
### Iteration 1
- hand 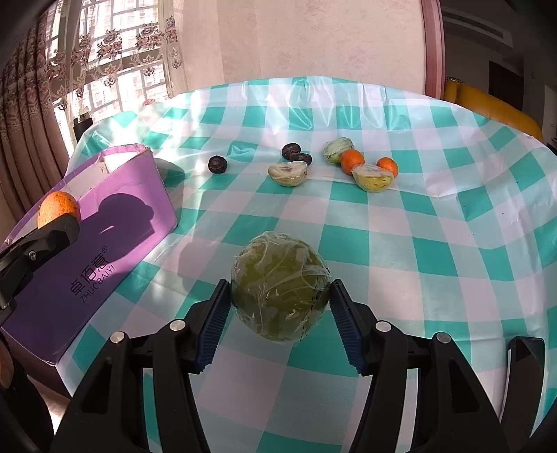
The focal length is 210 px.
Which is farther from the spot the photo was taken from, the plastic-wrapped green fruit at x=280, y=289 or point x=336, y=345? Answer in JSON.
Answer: {"estimate": "point x=336, y=345"}
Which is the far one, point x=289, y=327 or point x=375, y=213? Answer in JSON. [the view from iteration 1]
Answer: {"estimate": "point x=375, y=213"}

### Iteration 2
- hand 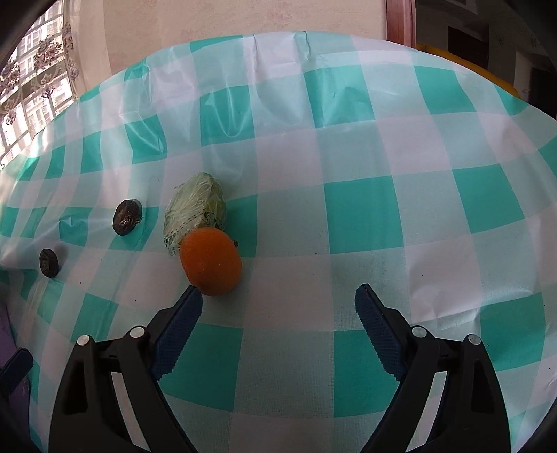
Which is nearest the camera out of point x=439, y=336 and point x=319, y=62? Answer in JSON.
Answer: {"estimate": "point x=439, y=336"}
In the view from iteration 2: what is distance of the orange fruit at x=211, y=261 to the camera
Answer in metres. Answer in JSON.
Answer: {"estimate_m": 0.12}
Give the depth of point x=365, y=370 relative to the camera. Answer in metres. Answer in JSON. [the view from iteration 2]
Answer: {"estimate_m": 0.10}
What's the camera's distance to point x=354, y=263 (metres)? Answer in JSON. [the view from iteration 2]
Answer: {"estimate_m": 0.14}
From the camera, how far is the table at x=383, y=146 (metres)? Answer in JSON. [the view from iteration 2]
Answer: {"estimate_m": 0.15}
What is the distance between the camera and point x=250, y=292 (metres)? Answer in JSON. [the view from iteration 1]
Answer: {"estimate_m": 0.10}
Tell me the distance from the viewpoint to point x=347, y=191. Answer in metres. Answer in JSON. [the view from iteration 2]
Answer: {"estimate_m": 0.16}
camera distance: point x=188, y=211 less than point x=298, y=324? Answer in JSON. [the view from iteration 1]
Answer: {"estimate": false}
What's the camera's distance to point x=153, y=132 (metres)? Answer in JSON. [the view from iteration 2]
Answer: {"estimate_m": 0.19}
